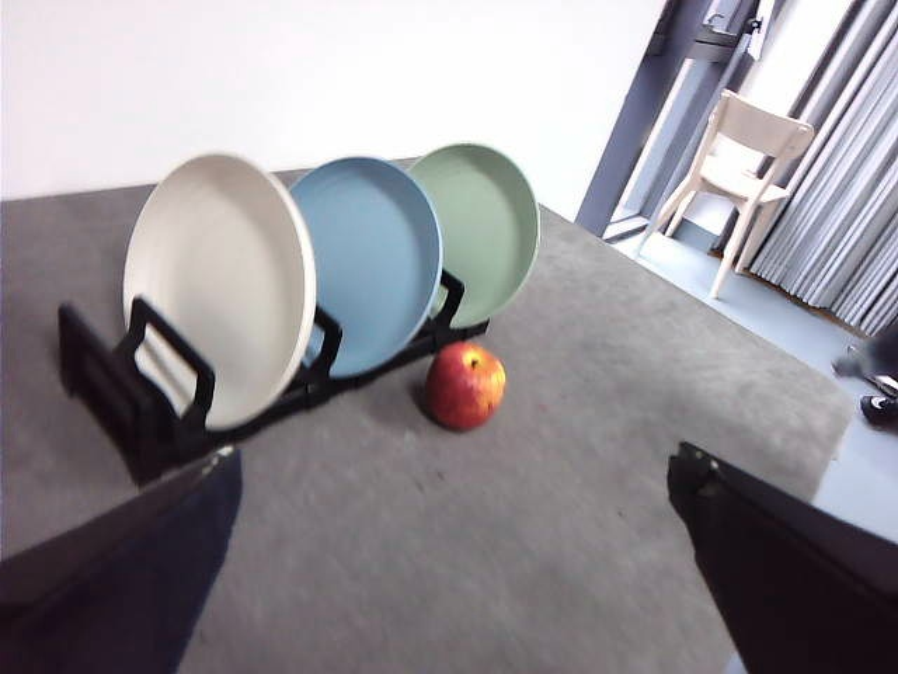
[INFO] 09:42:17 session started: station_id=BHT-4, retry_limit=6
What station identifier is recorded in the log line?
The identifier is BHT-4.
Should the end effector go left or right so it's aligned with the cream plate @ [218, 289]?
left
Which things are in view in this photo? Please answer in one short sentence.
The photo shows three plates in a black rack, a red and yellow fruit, a grey tabletop, a pale chair, curtains and two dark gripper fingers.
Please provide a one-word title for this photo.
Tabletop
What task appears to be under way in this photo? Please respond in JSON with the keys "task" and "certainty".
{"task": "tabletop manipulation with a gripper, possibly handling the items in front of it", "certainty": "low"}
